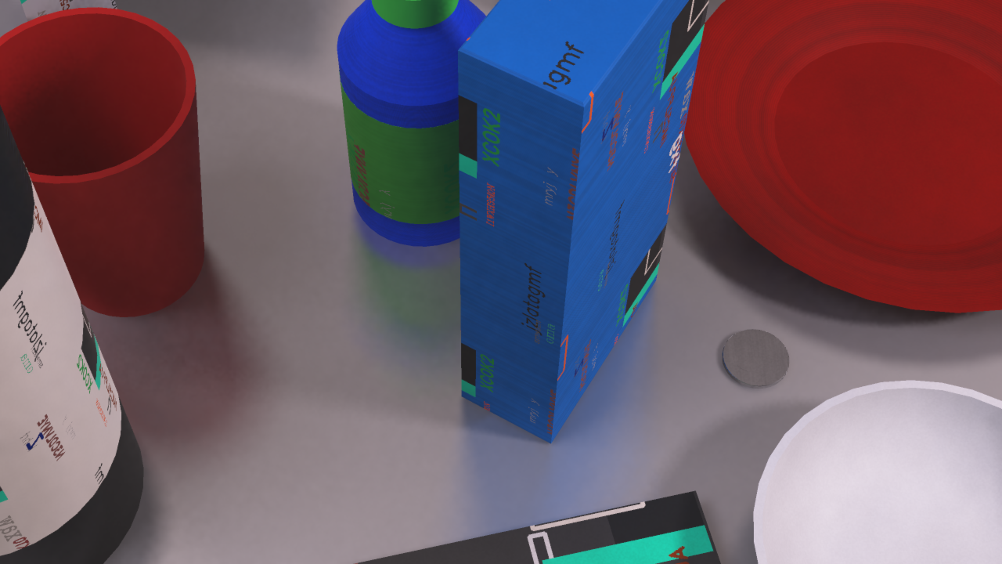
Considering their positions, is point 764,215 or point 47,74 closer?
point 47,74

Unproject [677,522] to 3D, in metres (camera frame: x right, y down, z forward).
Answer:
(0.060, 0.082, 0.493)

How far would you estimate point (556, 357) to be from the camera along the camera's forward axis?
1.547 feet

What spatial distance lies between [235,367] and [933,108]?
30.8 cm

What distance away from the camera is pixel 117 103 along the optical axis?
534 mm

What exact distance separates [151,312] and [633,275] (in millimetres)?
183

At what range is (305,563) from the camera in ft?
1.620

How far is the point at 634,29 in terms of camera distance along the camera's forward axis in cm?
38.3

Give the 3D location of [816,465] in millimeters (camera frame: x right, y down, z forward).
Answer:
(110, 64, 502)

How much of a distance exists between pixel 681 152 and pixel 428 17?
0.154 m

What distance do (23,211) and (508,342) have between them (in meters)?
0.170

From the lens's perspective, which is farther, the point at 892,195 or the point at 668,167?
the point at 892,195

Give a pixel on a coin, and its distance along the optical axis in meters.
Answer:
(755, 359), 0.540 meters

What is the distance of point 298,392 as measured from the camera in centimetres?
53.1

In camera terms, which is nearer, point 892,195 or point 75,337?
point 75,337

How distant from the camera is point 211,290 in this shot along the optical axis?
1.823 ft

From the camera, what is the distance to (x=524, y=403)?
50.8cm

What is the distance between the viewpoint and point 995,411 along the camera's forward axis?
50.0 cm
